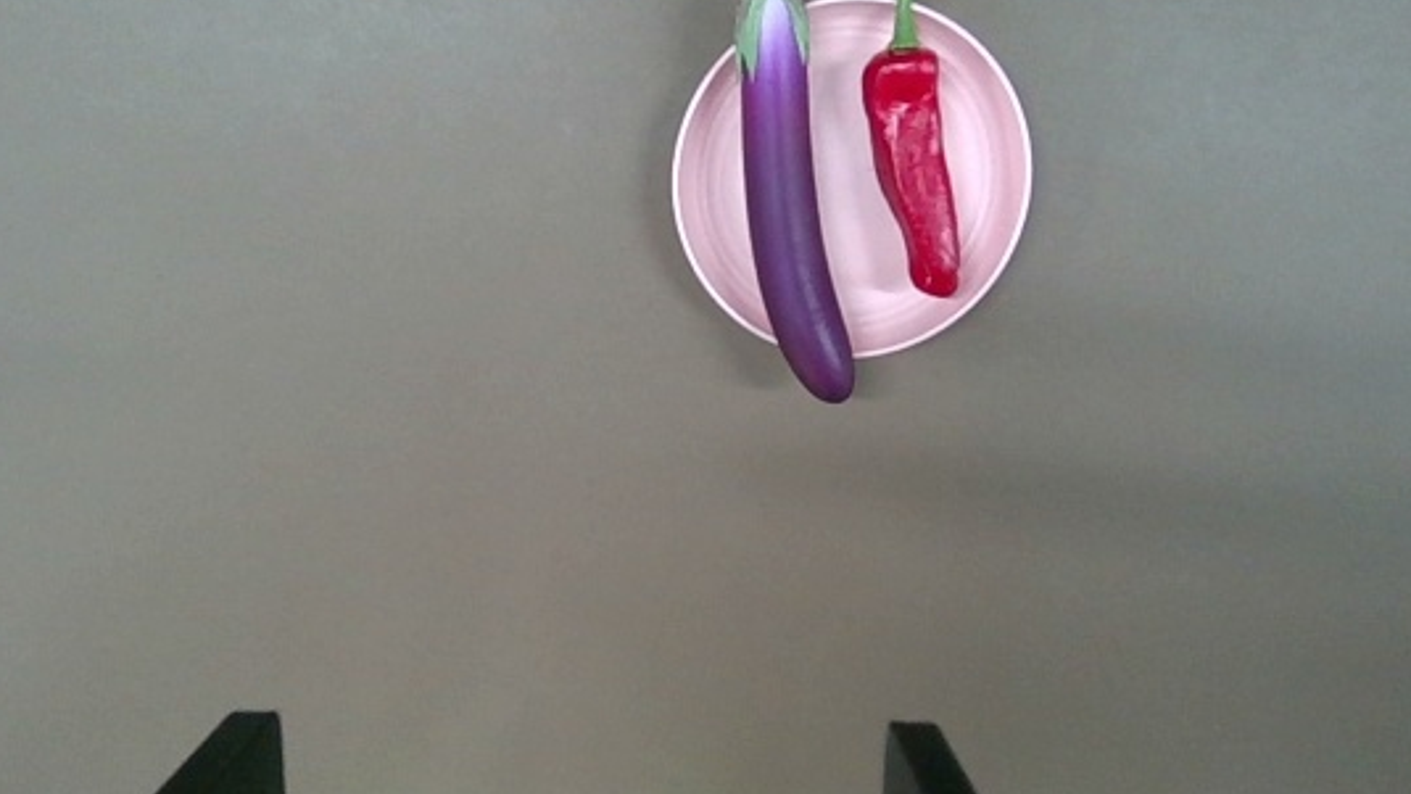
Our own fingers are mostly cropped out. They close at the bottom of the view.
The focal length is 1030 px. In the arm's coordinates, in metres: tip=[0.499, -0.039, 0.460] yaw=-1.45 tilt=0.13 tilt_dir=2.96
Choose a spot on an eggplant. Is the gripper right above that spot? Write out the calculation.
Eggplant: pixel (795, 199)
Spot straight below the gripper: (661, 334)
Error right in the picture ≈ 0.073 m
Error up in the picture ≈ 0.081 m
Picture right, in the arm's axes = (cos(yaw), sin(yaw)) = (cos(-1.45), sin(-1.45)) = (0.121, -0.993)
Picture up, in the arm's axes = (-sin(yaw), cos(yaw)) = (0.993, 0.121)
Move = error right × picture right + error up × picture up = 0.073 × (0.121, -0.993) + 0.081 × (0.993, 0.121) = (0.089, -0.063) m
Goal = tip + move = (0.499, -0.039) + (0.089, -0.063) = (0.588, -0.102) m
Distance to move = √(0.089² + (-0.063)²) = 0.109 m
Lined up (within 0.02 m)? 0.109 ≥ 0.02, so no
